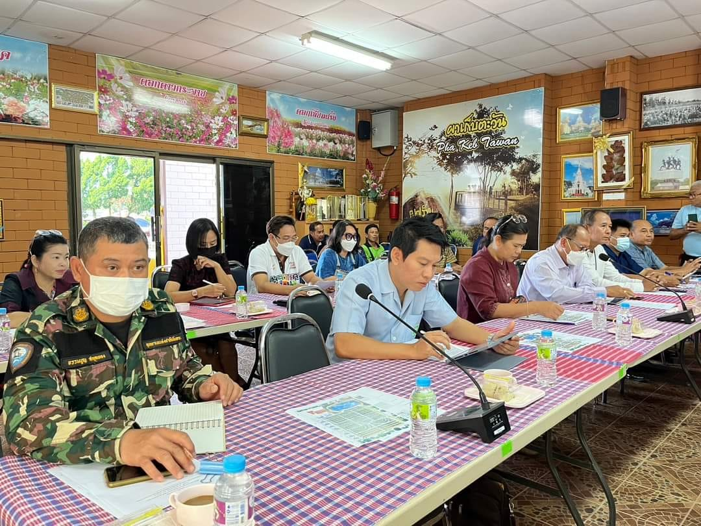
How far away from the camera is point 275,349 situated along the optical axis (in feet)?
6.67

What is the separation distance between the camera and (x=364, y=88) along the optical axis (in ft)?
24.2

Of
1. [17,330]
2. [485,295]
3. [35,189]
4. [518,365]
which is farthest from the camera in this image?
[35,189]

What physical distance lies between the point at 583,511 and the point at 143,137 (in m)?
5.91

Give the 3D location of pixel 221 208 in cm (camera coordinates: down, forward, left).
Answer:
(-77, 716, 181)

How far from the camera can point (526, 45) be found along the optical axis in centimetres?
568

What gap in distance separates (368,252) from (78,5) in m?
4.01

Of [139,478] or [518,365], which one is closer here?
[139,478]

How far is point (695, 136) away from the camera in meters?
5.89

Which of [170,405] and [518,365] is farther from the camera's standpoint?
[518,365]

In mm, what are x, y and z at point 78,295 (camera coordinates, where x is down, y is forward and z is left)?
(92, 1451, 776)

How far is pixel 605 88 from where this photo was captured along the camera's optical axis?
6.25 metres

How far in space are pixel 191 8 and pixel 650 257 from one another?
5097 mm

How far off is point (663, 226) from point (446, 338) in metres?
5.37

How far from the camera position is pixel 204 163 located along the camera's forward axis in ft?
22.7

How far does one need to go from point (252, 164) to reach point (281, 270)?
3339 mm

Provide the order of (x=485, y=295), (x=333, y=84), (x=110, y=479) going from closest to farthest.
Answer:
(x=110, y=479)
(x=485, y=295)
(x=333, y=84)

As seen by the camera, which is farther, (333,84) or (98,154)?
(333,84)

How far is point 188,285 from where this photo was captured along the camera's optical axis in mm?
3914

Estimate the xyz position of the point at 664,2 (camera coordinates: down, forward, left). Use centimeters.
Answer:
(-237, 463, -286)

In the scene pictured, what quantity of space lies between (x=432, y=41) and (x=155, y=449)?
5.41 m

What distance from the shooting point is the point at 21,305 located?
3008 millimetres

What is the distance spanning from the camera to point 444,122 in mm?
7844
